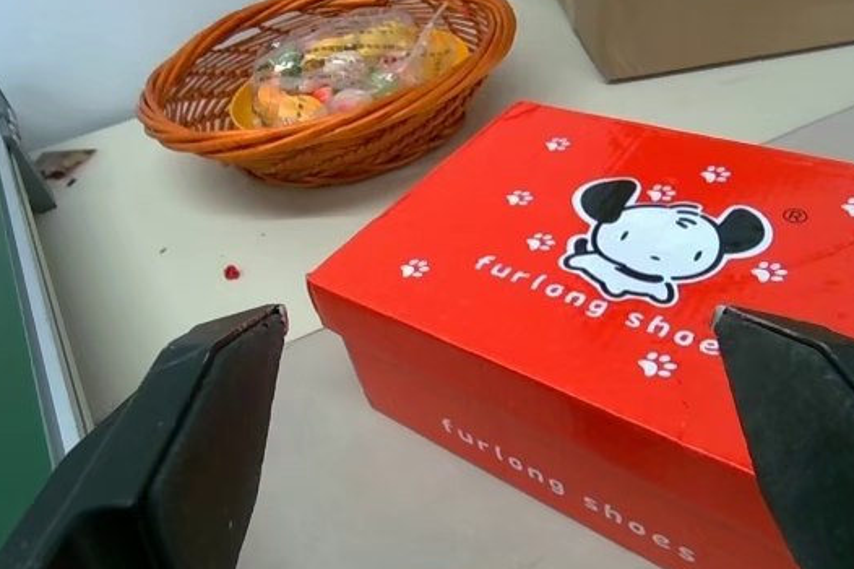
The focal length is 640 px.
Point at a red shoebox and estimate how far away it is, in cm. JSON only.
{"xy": [520, 312], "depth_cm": 21.9}
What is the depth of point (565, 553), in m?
0.229
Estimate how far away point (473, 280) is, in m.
0.234
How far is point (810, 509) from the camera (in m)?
0.078
